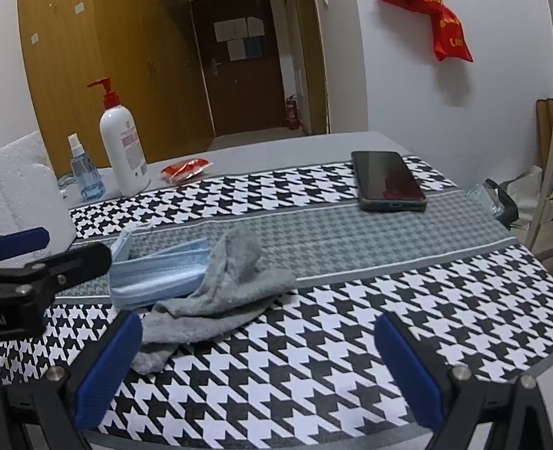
Q1. Depth-wise, the spot at pixel column 447, row 160 or the spot at pixel column 267, row 372: which comes first?
A1. The spot at pixel column 267, row 372

Q2. Depth-wise, which is further back, the spot at pixel column 112, row 36 or the spot at pixel column 471, row 273?
A2. The spot at pixel column 112, row 36

Q3. Based on this photo, what's the distance between the spot at pixel column 433, row 86 and the spot at pixel column 446, row 237?
A3. About 130.2 centimeters

Q4. Give an estimate of the distance between the spot at pixel column 112, row 36 and the spot at pixel column 267, row 372.
A4. About 175.8 centimeters

Q5. distance camera the spot at pixel column 169, row 282
A5. About 19.7 centimeters

Q6. What's the camera's distance to the spot at pixel column 446, row 237?
A6. About 23.3 centimeters

